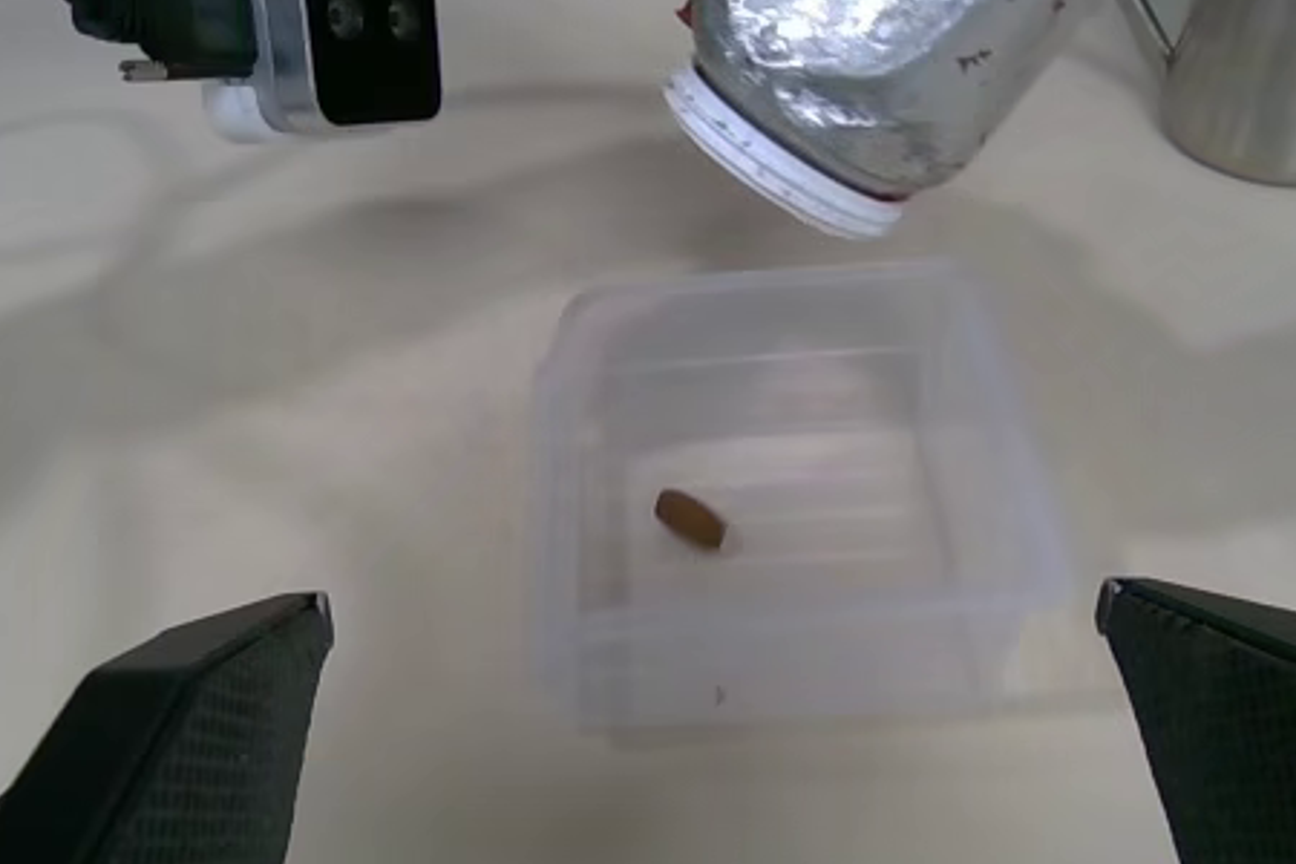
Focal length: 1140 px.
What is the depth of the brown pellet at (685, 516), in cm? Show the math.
True size ≈ 2.0 cm
Edge pixels: (658, 500), (725, 540)
Apparent size = √((725 − 658)² + (540 − 500)²) = 78 px
Distance = focal length × true size ÷ apparent size = 1140 × 2.0 ÷ 78 = 29.2 cm
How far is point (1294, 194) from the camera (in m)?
0.379
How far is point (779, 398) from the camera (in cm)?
33.2
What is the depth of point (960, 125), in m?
0.216
